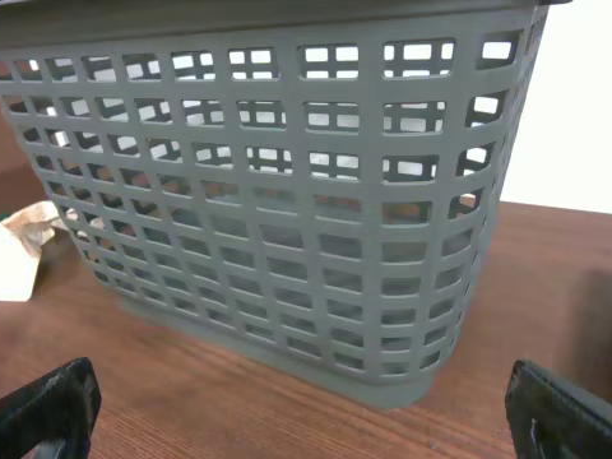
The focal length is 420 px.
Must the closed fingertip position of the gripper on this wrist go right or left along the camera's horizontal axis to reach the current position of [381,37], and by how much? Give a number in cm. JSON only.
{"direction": "right", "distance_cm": 2.9}

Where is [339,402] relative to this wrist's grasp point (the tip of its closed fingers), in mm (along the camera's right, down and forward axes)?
(26, 92, 209)

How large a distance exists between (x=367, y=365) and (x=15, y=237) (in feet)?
1.44

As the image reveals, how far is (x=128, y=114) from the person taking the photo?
0.784ft

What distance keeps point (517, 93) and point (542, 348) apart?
0.25m

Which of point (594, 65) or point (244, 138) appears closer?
point (244, 138)

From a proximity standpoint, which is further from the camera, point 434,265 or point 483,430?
point 483,430

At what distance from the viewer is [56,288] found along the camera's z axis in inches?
18.39

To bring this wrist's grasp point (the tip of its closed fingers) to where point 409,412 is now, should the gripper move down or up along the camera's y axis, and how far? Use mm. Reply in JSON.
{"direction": "down", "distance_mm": 94}

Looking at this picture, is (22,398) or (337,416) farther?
(337,416)

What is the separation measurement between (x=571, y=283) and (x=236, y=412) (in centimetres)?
33.8

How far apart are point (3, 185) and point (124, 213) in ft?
2.29

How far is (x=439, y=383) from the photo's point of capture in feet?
1.02

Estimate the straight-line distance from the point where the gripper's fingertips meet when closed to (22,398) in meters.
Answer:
0.06

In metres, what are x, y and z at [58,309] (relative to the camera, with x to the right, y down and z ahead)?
(-0.261, 0.084, 0.432)

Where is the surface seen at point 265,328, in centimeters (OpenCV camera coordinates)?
(-3.0, 7.3, 30.7)

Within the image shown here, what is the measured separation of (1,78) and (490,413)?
1.359 ft

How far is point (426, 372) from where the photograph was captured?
0.27 metres

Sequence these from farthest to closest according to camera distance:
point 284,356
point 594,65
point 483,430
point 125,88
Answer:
point 594,65, point 284,356, point 483,430, point 125,88

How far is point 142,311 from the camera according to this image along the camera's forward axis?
1.321 feet

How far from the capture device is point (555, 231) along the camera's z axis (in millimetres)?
493

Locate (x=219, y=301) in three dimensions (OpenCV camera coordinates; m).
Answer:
(-0.066, 0.055, 0.318)

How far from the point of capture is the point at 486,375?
0.31 m

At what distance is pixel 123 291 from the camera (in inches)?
15.39

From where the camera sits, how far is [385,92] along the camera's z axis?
163mm

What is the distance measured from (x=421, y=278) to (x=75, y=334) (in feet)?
1.12

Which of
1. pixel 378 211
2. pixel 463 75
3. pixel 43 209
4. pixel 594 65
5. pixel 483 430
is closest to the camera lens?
pixel 463 75
